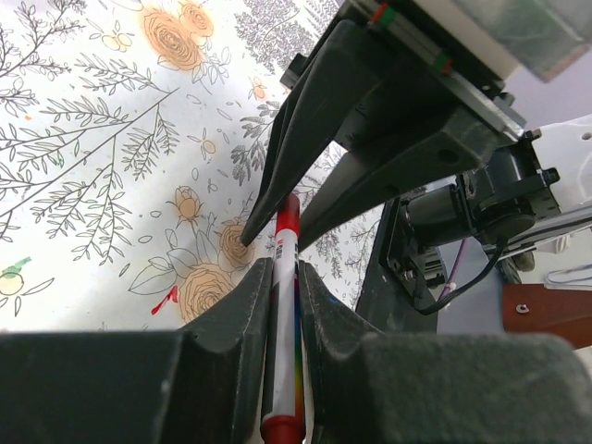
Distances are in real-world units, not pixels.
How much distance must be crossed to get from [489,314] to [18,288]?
618 mm

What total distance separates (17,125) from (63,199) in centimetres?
3.5

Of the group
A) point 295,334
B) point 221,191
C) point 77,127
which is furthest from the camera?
point 221,191

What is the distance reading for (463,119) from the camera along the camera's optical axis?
0.396ft

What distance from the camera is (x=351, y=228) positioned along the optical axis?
12.96 inches

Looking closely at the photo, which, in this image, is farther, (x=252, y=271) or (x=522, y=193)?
(x=522, y=193)

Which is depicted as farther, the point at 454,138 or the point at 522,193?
the point at 522,193

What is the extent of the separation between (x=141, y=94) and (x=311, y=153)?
0.371 feet

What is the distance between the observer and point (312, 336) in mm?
78

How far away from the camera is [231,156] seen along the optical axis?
24.2cm

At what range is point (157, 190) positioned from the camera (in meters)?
0.190

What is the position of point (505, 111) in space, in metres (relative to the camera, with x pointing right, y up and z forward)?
(0.077, 0.041, 0.128)

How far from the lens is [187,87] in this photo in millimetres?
231

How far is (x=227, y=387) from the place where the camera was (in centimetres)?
5.1

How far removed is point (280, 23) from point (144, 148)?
0.243 metres

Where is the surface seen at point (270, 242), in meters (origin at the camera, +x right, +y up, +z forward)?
(-0.012, -0.012, 0.242)

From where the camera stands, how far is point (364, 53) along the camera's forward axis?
11.2 centimetres

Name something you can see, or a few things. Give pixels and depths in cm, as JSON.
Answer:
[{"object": "marker", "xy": [285, 248], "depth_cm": 15.0}]
